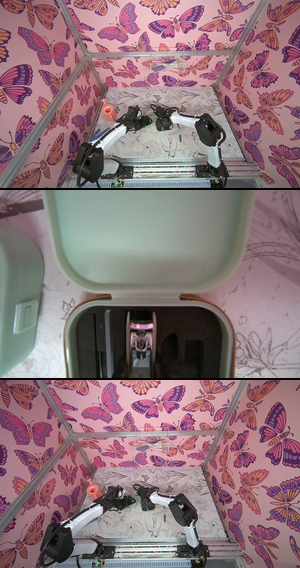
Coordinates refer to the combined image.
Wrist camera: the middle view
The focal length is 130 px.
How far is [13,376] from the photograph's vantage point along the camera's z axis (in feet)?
0.349

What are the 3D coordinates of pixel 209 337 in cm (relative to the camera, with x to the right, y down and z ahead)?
(4.3, 3.6, 9.8)

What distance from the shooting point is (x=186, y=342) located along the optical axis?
0.098m

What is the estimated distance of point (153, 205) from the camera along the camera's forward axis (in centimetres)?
7.9

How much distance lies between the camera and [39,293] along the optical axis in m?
0.095

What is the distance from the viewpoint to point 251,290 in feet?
0.329

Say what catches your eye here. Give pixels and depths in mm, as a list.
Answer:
- open case (71, 356): 89 mm
- grey nail clipper (139, 336): 82 mm
- flower-printed table (270, 316): 102 mm

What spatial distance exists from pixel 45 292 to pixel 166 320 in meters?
0.096

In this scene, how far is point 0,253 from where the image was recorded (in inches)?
2.73

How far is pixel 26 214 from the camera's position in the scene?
93 mm

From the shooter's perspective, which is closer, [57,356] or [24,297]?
[24,297]

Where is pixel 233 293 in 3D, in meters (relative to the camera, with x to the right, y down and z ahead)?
(0.060, 0.006, 0.100)

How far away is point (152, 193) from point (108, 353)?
3.95 inches

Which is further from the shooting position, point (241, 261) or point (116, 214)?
point (241, 261)

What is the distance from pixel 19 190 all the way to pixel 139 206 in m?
0.093

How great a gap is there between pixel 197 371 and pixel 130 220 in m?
0.111

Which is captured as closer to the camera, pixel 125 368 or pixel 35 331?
pixel 125 368

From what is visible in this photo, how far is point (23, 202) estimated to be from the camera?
0.092 meters
